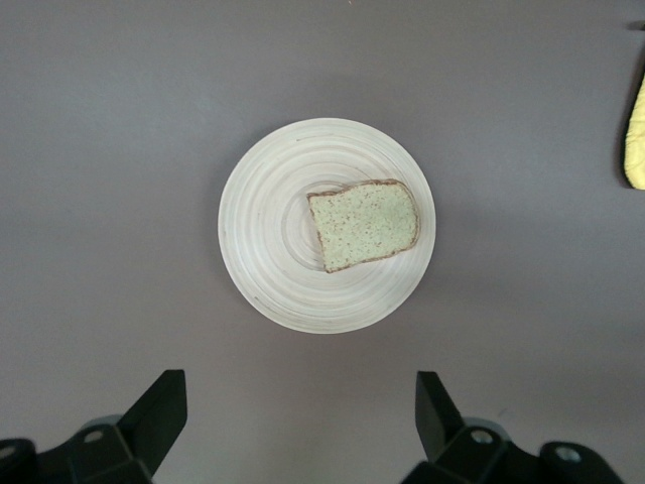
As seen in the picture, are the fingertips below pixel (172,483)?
No

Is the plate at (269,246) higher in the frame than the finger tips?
Yes

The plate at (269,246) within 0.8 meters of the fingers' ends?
Yes

